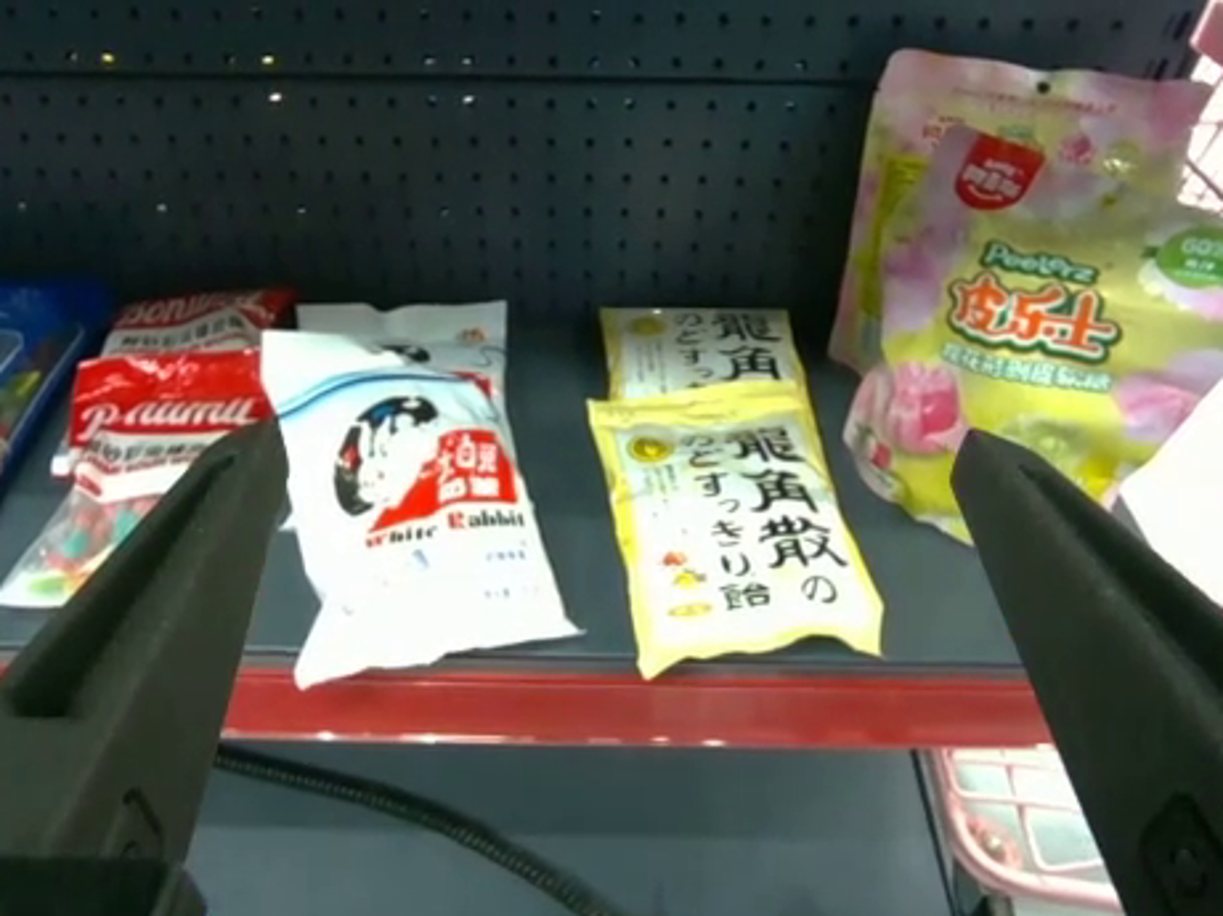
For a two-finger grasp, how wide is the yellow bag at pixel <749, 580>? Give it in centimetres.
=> Close to 11.4 centimetres.
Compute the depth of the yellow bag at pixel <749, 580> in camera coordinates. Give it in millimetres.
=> It's roughly 417 millimetres from the lens.
